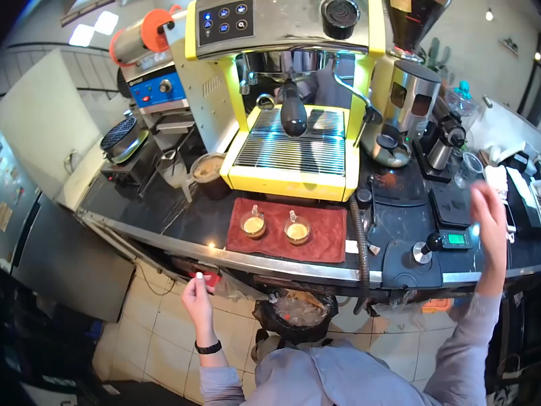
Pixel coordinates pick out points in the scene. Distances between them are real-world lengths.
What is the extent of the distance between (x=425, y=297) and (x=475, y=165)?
514 millimetres

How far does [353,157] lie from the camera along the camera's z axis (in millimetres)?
438

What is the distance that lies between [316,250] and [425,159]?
1.639 ft

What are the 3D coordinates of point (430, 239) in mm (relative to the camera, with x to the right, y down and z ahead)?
(341, 79, 344)

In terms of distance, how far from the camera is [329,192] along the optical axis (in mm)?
418

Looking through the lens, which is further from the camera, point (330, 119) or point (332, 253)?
point (330, 119)

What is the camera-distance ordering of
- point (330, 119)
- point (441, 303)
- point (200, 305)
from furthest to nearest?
point (441, 303), point (330, 119), point (200, 305)

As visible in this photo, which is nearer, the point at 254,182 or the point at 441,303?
the point at 254,182

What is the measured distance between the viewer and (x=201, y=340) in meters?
0.336

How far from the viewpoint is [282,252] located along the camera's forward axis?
0.463 m

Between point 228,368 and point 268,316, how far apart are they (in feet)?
2.310

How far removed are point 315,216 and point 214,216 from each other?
10.60 inches

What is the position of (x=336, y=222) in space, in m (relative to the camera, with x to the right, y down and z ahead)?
(0.159, 0.047, 0.487)

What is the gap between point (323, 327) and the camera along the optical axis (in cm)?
91.5

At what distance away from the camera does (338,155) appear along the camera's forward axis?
45.2cm

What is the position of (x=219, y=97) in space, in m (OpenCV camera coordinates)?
(-0.165, -0.328, 0.580)

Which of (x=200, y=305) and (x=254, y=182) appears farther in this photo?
(x=254, y=182)

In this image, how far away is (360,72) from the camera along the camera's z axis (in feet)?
1.087

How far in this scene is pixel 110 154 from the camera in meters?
0.575

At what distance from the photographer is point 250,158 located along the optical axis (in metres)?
0.477

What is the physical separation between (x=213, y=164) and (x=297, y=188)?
0.820 feet

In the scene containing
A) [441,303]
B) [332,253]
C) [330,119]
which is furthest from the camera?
[441,303]

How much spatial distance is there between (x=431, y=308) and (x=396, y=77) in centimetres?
113.4
